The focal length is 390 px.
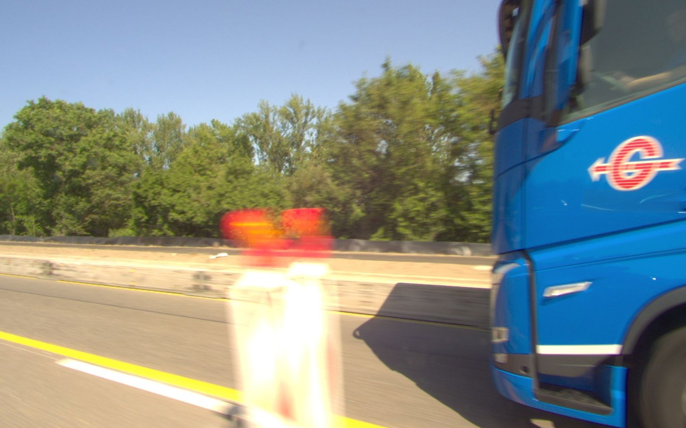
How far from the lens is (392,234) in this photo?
17.9 meters

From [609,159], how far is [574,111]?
0.38 metres

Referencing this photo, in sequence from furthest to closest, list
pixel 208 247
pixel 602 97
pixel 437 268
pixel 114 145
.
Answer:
pixel 114 145 > pixel 208 247 > pixel 437 268 > pixel 602 97

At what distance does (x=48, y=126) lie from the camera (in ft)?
89.4

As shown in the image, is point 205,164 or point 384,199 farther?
point 205,164

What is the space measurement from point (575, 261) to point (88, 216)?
35.6 meters

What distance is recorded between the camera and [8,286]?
959 centimetres

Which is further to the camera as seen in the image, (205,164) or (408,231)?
(205,164)

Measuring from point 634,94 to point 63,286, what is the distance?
1136cm

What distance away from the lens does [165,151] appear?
66.6 metres

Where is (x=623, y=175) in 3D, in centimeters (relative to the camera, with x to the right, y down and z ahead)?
(157, -21, 222)

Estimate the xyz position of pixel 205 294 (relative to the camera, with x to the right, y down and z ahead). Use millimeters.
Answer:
(-2821, 1600, 7974)

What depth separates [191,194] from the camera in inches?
949

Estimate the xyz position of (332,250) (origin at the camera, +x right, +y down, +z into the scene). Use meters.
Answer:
(-0.48, 1.57, 17.34)

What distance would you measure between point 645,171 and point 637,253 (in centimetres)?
44

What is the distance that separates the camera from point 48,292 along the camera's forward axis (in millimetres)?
8726

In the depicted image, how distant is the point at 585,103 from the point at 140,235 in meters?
27.7

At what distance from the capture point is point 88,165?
28784mm

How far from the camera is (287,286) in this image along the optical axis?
7.01 meters

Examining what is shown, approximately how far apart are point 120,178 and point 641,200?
126ft

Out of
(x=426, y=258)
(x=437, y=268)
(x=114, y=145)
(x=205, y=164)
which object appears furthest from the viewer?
(x=114, y=145)

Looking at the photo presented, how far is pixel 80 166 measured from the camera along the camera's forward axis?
28.0m
